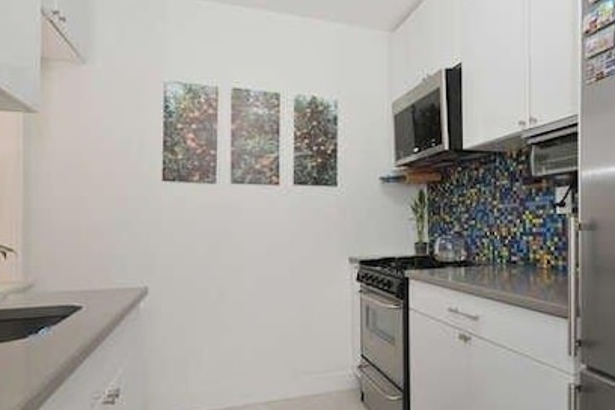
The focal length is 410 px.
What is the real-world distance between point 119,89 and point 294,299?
1.69 m

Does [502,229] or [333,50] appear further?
[333,50]

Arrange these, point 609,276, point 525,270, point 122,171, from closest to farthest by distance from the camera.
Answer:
point 609,276
point 525,270
point 122,171

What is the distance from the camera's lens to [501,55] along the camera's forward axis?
1.75 m

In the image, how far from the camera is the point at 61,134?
2524mm

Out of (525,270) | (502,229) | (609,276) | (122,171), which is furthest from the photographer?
(122,171)

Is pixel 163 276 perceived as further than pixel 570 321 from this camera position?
Yes

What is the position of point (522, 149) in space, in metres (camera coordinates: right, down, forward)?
(1.13, -0.29, 2.03)

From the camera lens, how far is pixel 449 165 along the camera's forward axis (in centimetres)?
261

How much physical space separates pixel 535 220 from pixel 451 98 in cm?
77

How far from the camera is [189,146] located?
2.69 meters

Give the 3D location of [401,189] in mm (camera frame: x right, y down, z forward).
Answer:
(725, -117, 3029)

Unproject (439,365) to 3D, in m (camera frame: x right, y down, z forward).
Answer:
(0.59, 0.71, 1.74)

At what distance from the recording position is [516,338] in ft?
4.24

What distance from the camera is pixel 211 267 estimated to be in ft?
8.87

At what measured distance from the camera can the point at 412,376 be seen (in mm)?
1992

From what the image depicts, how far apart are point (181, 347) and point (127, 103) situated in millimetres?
1527

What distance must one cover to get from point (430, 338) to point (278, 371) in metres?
1.31

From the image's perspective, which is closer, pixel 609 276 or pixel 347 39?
pixel 609 276

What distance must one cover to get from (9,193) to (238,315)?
1.40 metres

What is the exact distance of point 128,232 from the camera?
259 centimetres

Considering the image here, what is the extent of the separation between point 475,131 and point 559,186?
1.54 ft

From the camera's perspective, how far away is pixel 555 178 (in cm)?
183
